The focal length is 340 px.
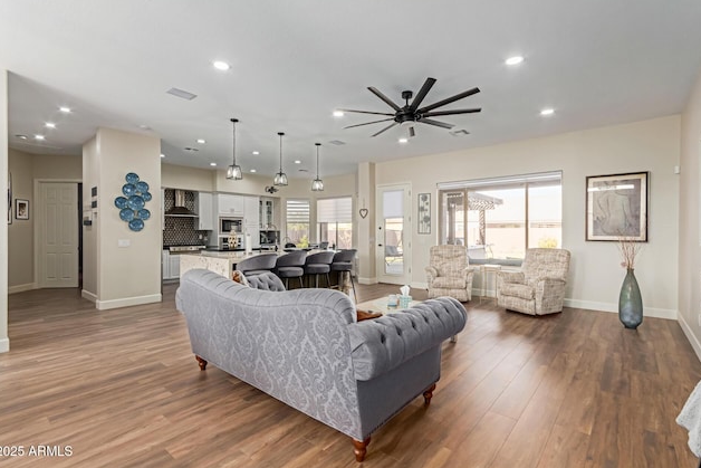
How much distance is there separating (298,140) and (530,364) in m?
4.95

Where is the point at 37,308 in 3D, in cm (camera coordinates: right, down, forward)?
(-507, 121, 557)

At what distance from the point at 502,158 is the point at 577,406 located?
195 inches

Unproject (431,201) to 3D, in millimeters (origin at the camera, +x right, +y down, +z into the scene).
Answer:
(1758, -702, 7469)

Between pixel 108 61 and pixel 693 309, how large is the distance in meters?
6.73

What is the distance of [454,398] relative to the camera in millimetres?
2611

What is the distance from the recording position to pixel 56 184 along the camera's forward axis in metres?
7.71

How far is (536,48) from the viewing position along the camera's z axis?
10.2ft

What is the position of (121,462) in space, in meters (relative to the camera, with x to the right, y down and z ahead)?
(-1.26, 1.25, 1.88)

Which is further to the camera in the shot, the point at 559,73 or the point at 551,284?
the point at 551,284

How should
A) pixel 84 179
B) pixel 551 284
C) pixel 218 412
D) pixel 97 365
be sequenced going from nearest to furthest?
pixel 218 412 < pixel 97 365 < pixel 551 284 < pixel 84 179

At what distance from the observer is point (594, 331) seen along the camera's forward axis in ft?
14.3

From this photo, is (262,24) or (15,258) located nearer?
(262,24)

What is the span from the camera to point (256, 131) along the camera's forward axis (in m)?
5.69

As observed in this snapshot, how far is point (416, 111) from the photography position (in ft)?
12.4

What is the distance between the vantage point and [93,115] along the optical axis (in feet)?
16.2

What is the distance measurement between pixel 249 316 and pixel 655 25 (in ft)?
12.7

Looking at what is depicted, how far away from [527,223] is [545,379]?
412 centimetres

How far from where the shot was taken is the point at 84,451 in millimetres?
1985

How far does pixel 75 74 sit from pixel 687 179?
7259 millimetres

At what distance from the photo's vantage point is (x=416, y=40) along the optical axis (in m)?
3.01

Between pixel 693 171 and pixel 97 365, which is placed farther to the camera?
pixel 693 171

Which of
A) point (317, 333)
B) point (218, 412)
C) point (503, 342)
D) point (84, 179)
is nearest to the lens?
point (317, 333)
